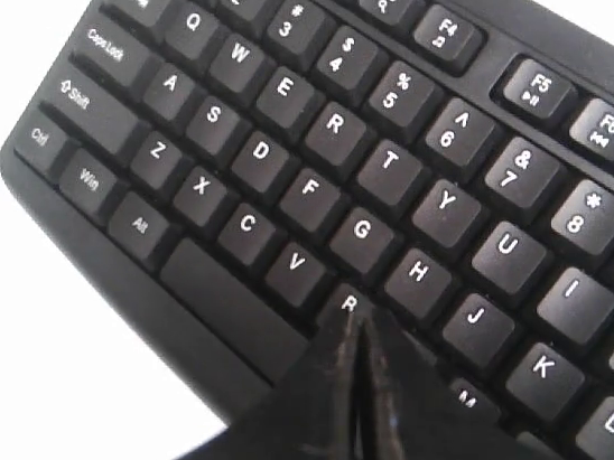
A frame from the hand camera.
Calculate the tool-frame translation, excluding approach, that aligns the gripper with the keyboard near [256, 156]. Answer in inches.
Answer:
Move 1.2 in left and 1.4 in up.
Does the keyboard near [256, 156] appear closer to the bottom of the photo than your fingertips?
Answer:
No.
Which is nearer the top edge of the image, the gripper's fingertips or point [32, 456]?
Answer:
The gripper's fingertips are nearer the top of the image than point [32, 456].
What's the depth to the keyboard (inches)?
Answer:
Roughly 6.4 in from the viewpoint.
